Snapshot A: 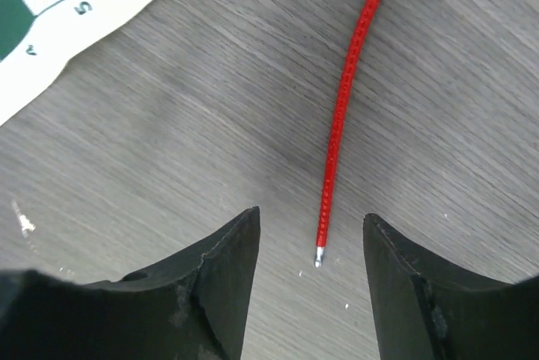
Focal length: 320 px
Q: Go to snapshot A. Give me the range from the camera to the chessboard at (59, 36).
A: 149 mm.
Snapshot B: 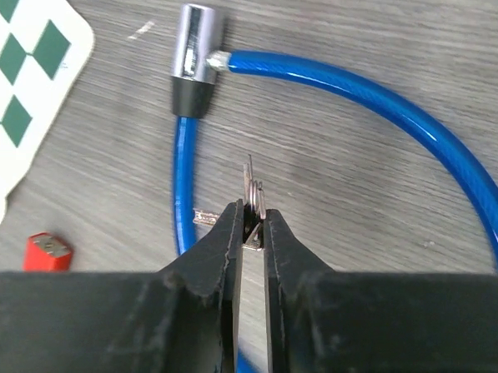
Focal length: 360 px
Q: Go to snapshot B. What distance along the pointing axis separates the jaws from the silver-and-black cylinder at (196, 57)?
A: 93 mm.
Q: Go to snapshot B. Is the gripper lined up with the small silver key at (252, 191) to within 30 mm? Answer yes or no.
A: Yes.
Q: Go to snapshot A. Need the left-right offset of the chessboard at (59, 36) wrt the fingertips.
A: Left by 116 mm.
